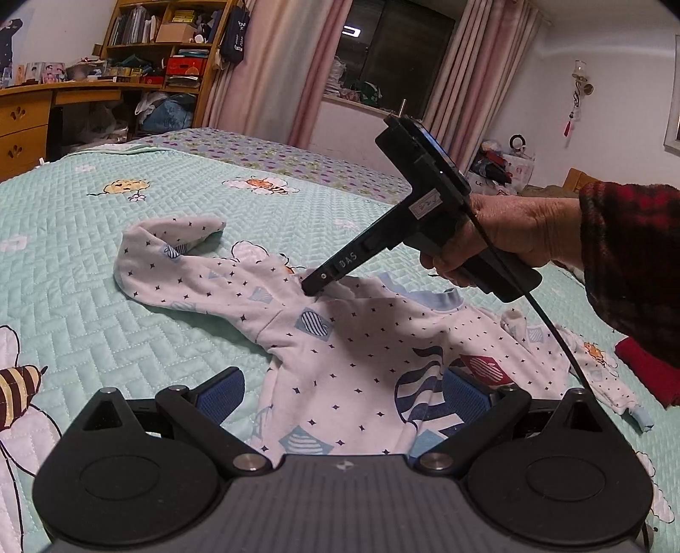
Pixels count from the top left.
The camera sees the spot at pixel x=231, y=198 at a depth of 0.533 metres.
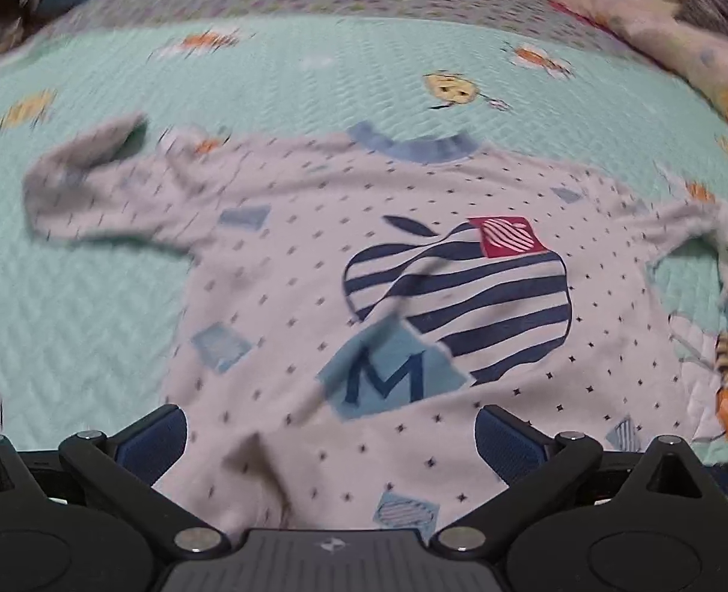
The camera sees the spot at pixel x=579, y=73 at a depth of 0.677 metres.
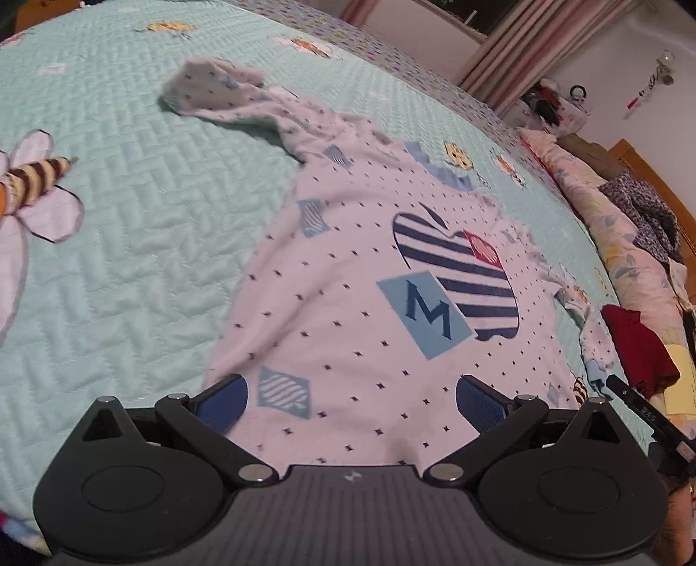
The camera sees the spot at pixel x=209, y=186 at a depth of 0.207 metres.
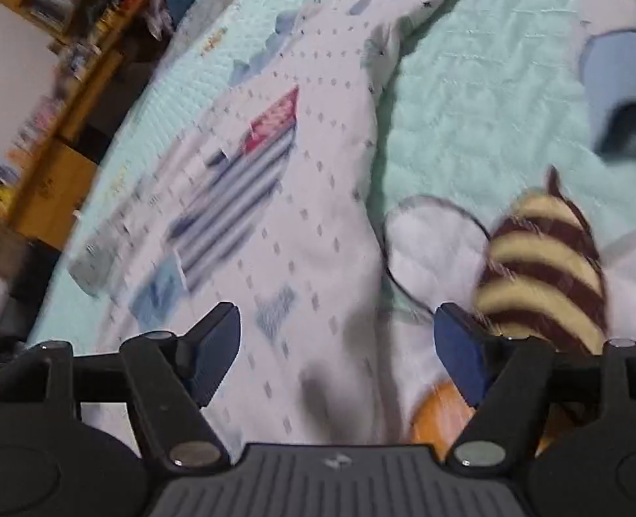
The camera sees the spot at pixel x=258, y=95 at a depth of 0.379 metres.
